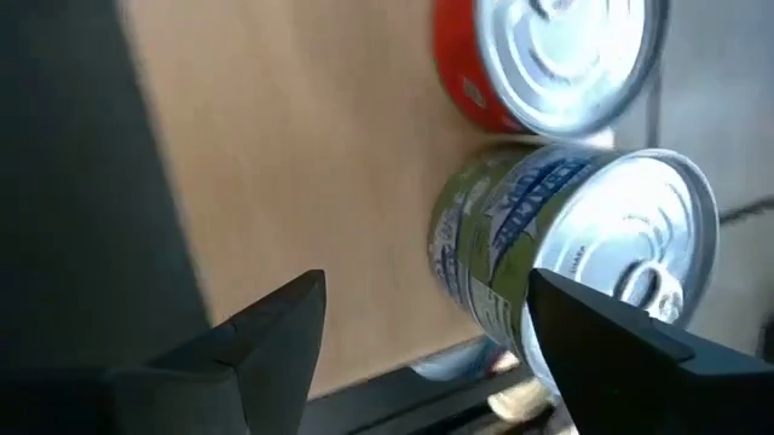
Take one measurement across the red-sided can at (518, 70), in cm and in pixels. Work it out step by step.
Physical size ≈ 8.6 cm
Edges: (438, 70), (654, 70)
Size in the image = 654 - 438 = 216 px
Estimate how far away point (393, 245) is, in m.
0.17
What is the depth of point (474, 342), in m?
0.20
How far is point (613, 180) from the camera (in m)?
0.12
